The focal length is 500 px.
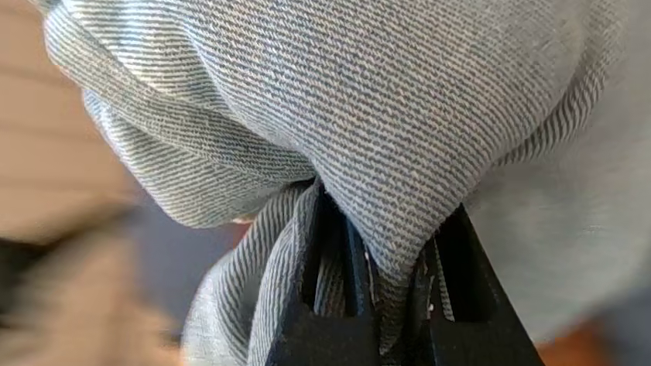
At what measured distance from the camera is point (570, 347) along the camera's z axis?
285 mm

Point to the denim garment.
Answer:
[378,46]

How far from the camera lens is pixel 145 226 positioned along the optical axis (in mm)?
551

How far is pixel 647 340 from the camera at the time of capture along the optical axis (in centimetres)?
27.0

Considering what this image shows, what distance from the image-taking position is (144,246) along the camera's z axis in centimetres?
55.3

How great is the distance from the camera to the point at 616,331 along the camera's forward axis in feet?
0.912
